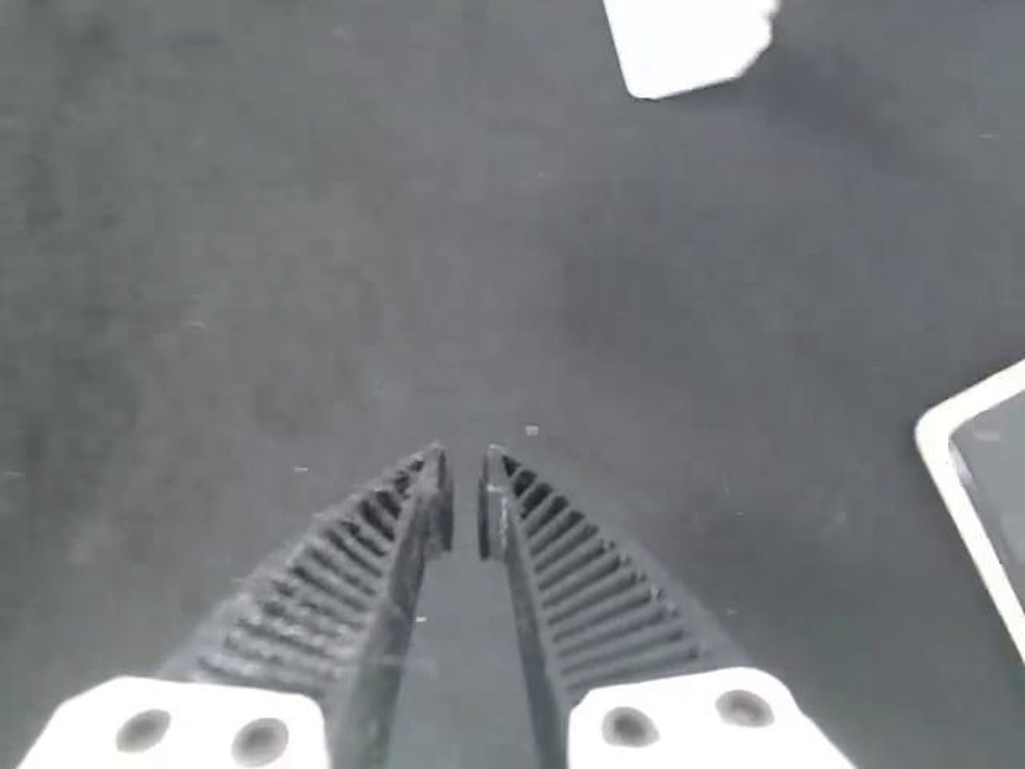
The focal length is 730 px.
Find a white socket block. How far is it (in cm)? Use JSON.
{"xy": [689, 39], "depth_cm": 19.2}
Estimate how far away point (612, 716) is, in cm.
7.5
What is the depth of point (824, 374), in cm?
19.0
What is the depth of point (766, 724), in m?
0.076
